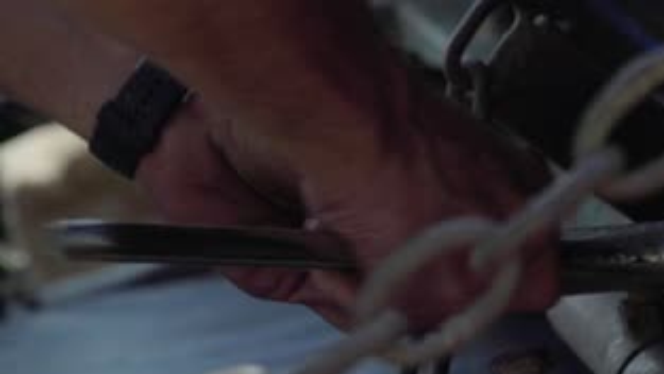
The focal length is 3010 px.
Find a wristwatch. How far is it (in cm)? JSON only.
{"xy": [136, 117], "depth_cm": 103.8}
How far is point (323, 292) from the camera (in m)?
0.984
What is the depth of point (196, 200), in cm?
102.4
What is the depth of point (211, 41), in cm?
87.7
